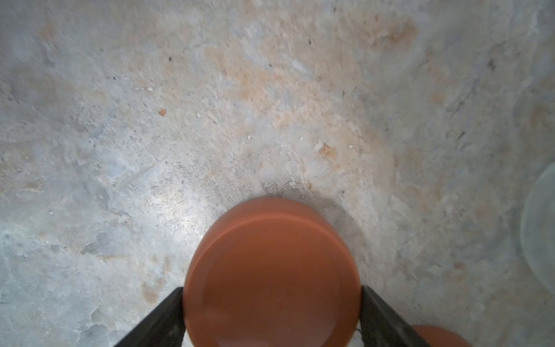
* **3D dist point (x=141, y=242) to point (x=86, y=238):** 32 mm
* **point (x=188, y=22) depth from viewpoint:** 98 mm
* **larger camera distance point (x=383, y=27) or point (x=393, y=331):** Point (x=383, y=27)
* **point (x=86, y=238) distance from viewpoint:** 110 mm
